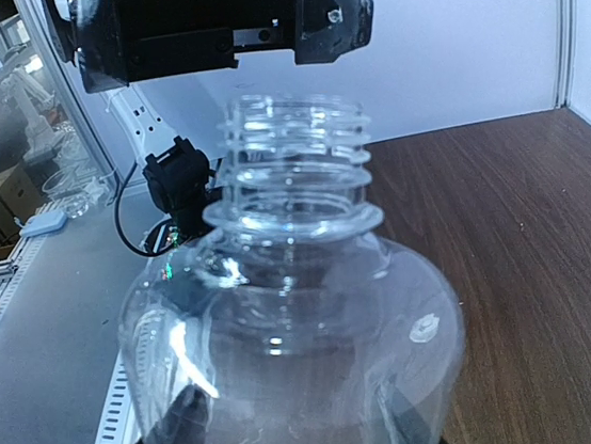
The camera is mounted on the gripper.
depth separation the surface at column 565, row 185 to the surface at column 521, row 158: 7.0 cm.
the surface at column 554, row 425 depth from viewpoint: 23.2 cm.
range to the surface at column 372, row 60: 58.6 cm.
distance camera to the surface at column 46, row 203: 79.3 cm.
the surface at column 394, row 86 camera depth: 61.8 cm.
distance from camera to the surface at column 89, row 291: 51.1 cm.
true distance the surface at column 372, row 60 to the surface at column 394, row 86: 6.7 cm.
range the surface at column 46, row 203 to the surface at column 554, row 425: 107.0 cm.
